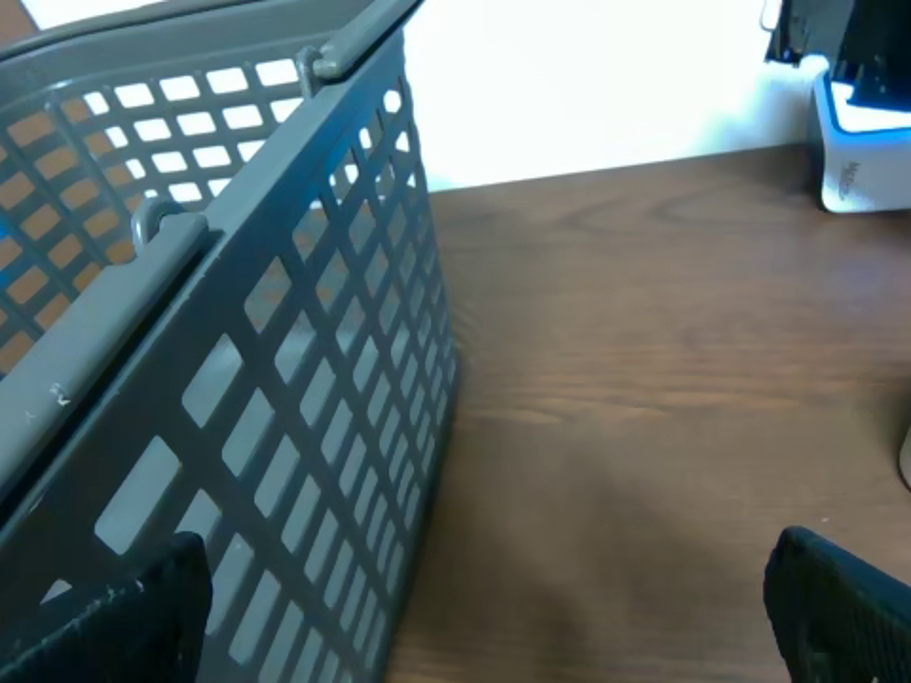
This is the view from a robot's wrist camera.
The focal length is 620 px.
Compute the displacement from the fingertips to the basket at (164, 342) in the end-effector frame. Answer in cm.
6.5 centimetres left, 1.7 centimetres up and 4.2 centimetres forward, gripper frame.
